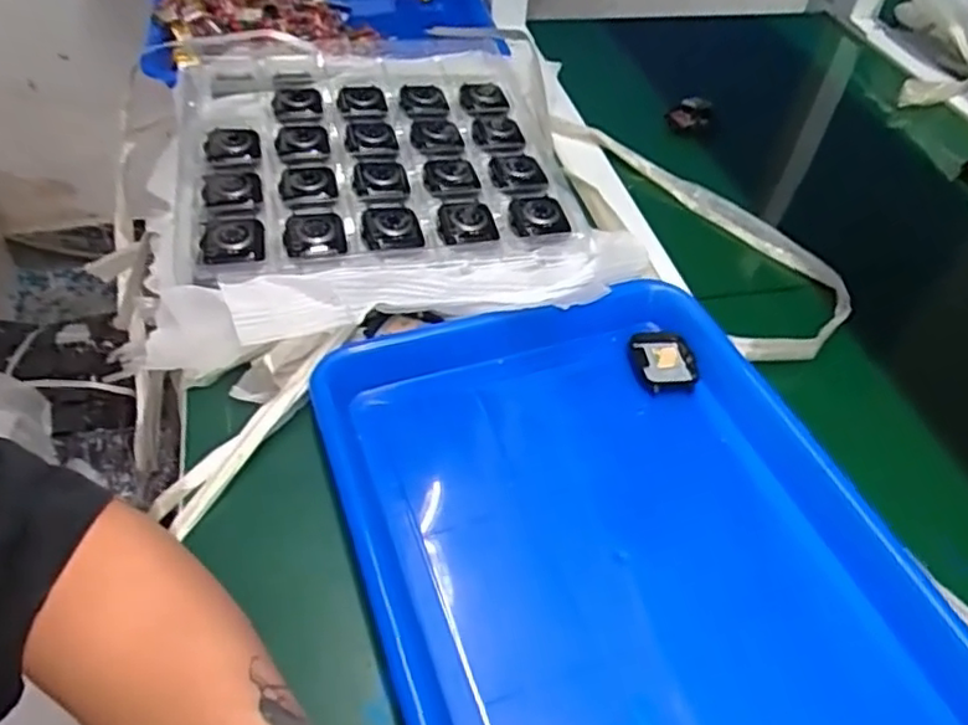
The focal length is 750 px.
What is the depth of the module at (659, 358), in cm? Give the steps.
Edges: (630, 361), (695, 361)
Physical size ≈ 4.1 cm
Apparent size = 695 - 630 = 65 px
Distance from the camera = focal length × physical size / apparent size = 750 × 4.1 / 65 = 47.3 cm
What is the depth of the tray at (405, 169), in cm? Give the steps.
Edges: (176, 242), (588, 224)
Physical size ≈ 32.8 cm
Apparent size = √((588 - 176)² + (242 - 224)²) = 412 px
Distance from the camera = focal length × physical size / apparent size = 750 × 32.8 / 412 = 59.7 cm
